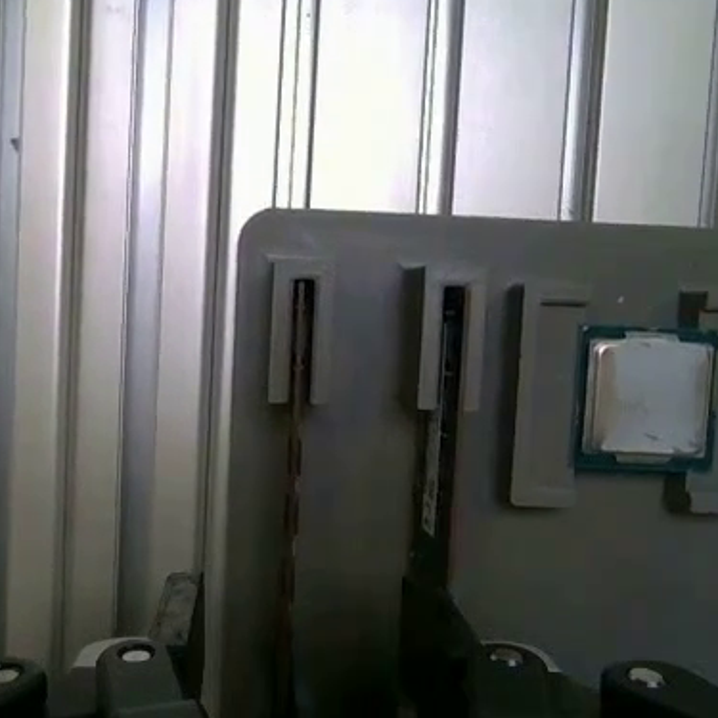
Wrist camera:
> Need depth of the grey parts holder from the camera. Measure in meters. Return JSON.
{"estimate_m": 0.206}
> Test: the square processor width greater than 0.05 metres? Return JSON.
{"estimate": false}
> Any idea how far the grey parts holder at 701,573 is from the square processor at 646,378, in meters? Return JSON.
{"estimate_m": 0.061}
